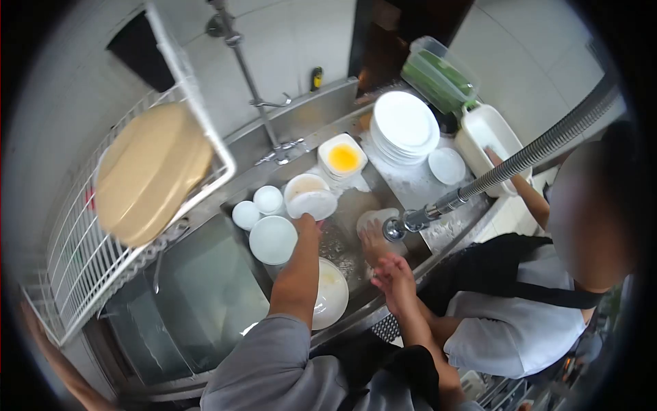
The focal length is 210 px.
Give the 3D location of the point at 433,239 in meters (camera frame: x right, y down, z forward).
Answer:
(0.405, 0.103, 0.678)

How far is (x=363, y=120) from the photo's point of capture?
0.762 metres

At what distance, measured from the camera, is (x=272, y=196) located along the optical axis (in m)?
0.791

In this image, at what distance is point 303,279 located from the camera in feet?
1.532

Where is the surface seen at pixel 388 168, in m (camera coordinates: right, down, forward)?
(0.239, -0.151, 0.712)

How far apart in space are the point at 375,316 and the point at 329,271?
0.214 metres

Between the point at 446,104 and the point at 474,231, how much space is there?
562 millimetres

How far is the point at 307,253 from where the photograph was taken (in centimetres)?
54.8

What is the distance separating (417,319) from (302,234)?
382 mm

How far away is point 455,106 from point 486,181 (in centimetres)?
81.2

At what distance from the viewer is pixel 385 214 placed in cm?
68.4

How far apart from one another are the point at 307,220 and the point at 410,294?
37.6cm

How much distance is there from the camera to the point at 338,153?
0.776m

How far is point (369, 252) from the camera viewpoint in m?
0.638

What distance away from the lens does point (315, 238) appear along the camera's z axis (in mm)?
622

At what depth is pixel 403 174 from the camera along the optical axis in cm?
71.4

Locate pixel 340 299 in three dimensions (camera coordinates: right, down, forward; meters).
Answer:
(0.061, 0.278, 0.624)

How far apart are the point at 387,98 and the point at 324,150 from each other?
0.292 m
